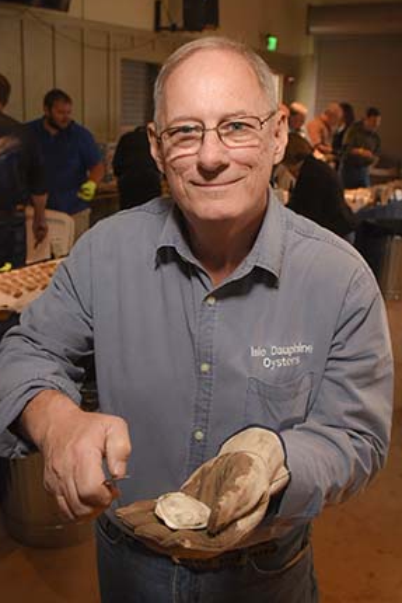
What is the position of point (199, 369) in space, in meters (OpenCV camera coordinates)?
(0.00, 0.12, 1.17)

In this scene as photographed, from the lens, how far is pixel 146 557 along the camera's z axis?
1252mm

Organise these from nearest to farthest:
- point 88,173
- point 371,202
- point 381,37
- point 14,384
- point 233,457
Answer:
point 233,457 → point 14,384 → point 88,173 → point 371,202 → point 381,37

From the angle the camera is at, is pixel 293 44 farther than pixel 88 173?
Yes

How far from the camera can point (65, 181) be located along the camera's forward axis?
5367mm

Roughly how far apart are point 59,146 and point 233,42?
14.5 ft

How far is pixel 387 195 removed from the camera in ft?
22.3

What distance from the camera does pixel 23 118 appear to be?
6.68m

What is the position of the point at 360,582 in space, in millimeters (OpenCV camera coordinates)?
(626, 1099, 2592)

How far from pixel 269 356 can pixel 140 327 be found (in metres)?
0.24

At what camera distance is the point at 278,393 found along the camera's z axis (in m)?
1.15

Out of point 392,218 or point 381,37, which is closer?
point 392,218

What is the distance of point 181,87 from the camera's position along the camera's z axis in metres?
1.08

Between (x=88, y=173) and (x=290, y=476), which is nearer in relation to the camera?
(x=290, y=476)

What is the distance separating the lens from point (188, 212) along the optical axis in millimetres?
1126

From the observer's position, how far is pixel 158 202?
129 centimetres

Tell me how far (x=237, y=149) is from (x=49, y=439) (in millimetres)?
560

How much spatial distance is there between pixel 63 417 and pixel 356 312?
52cm

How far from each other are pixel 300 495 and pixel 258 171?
54cm

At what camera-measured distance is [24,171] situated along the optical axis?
13.1 feet

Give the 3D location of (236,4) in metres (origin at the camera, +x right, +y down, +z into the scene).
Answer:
(0.52, -4.40, 9.54)

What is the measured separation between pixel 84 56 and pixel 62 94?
253 centimetres

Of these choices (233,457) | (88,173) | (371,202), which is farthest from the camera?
(371,202)
